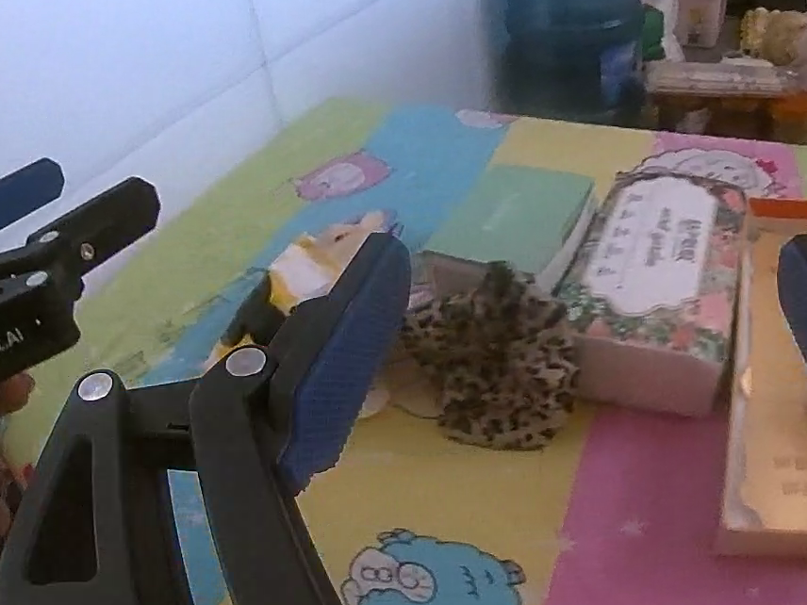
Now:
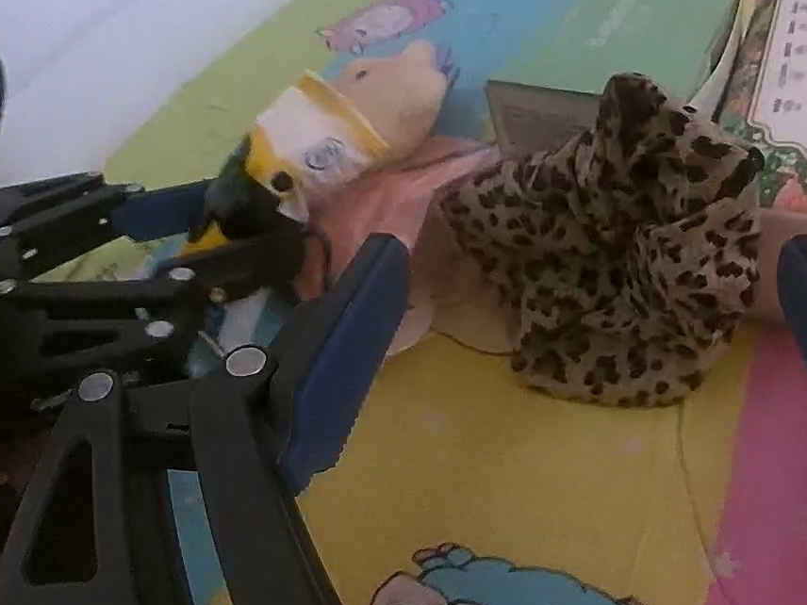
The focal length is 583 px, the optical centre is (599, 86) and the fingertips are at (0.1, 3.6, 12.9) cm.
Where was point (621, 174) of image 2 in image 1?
[497, 312]
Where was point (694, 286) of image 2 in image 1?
[532, 374]
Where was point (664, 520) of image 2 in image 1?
[530, 515]
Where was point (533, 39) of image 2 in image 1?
[451, 223]
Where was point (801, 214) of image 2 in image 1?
[601, 337]
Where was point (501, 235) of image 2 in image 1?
[431, 344]
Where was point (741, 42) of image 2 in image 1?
[589, 223]
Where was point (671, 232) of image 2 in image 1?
[521, 345]
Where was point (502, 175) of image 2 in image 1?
[432, 309]
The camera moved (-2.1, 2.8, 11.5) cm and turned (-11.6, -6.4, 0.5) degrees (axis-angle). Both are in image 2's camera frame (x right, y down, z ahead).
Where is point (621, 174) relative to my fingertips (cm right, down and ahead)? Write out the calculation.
Same point in image 1: (497, 312)
Lens distortion: too large to triangulate
Estimated depth ≈ 14.0 cm
Right of the camera = (x - centre x) × depth / focal length = (621 - 599) × 14.0 / 583 = 0.5 cm
Down from the camera = (y - centre y) × depth / focal length = (174 - 86) × 14.0 / 583 = 2.1 cm
Offset = (right, down, depth) - fingertips = (0.5, 2.1, 14.0) - (0.1, 3.6, 12.9) = (0.4, -1.5, 1.1) cm
Between the fingers? maybe
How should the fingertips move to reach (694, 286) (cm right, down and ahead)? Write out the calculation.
Same point in image 1: (532, 374)
Lens distortion: too large to triangulate
Estimated depth ≈ 12.2 cm
Right of the camera ≈ 2.1 cm
Down from the camera ≈ 4.4 cm
Offset = (right, down, depth) - fingertips = (2.1, 4.4, 12.2) - (0.1, 3.6, 12.9) = (2.0, 0.8, -0.7) cm
Between the fingers? yes
